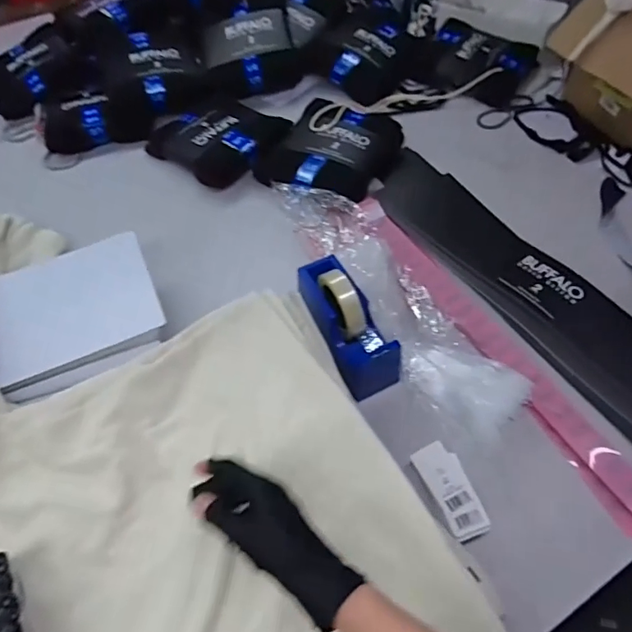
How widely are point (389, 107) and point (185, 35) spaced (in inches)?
22.73

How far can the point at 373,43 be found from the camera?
1.25m

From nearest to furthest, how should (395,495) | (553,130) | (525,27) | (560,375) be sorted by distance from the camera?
(395,495), (560,375), (553,130), (525,27)

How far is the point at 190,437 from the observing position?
56.8 centimetres

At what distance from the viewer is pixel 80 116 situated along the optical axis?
1133 millimetres

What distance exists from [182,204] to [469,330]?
2.164 feet

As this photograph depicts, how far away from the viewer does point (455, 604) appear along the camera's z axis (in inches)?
16.96

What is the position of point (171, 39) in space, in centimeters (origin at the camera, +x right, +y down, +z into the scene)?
(-37.7, -72.3, 127.8)

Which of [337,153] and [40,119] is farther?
[40,119]

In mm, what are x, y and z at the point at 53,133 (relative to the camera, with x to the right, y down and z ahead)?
(-618, -430, 1149)

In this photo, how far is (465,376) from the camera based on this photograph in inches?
27.57

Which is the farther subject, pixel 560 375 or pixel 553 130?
pixel 553 130

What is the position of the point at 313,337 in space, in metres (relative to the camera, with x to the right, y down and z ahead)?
(-0.004, 0.028, 0.632)

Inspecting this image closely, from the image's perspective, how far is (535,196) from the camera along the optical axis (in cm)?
97.4

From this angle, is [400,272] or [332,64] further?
[332,64]

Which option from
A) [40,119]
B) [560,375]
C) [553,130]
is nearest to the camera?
[560,375]

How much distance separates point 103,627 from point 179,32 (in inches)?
52.44

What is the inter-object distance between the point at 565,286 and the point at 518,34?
3.220 feet

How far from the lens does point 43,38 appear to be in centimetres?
132.6

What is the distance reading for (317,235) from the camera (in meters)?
0.89

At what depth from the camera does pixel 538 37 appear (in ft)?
4.51

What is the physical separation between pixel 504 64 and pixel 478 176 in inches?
15.55

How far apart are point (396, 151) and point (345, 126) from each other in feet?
0.41
